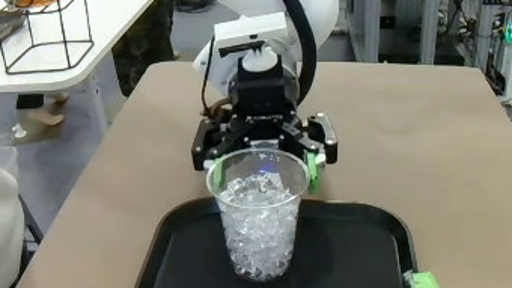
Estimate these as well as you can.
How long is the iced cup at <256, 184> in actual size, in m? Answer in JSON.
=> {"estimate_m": 0.121}
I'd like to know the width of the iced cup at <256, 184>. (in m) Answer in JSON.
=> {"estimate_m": 0.073}
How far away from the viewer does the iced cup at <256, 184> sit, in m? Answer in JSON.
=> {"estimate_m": 0.501}
